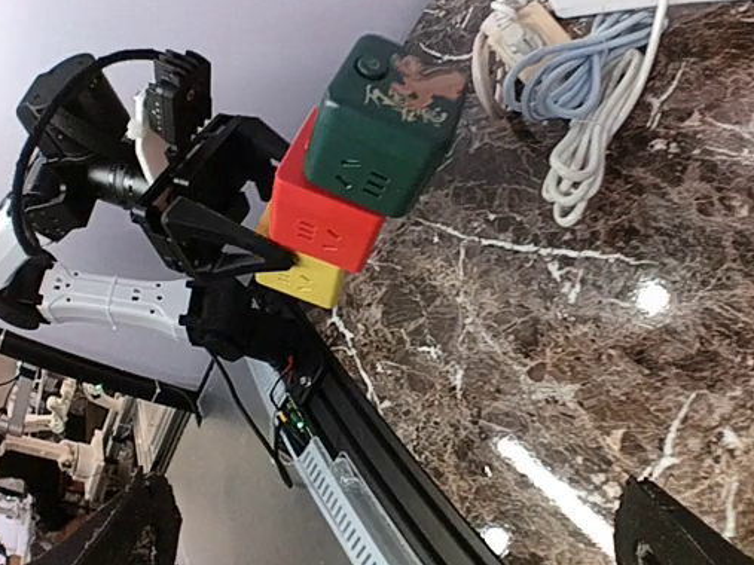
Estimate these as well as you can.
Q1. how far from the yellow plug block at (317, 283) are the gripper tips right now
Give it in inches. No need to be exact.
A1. 9

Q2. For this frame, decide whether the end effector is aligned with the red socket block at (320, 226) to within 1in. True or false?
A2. False

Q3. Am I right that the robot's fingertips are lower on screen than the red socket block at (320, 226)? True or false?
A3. True

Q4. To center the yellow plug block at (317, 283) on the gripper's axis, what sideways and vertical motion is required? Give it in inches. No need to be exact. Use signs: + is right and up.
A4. (-2, -2)

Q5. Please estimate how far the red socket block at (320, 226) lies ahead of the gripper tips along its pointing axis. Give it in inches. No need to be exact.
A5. 7

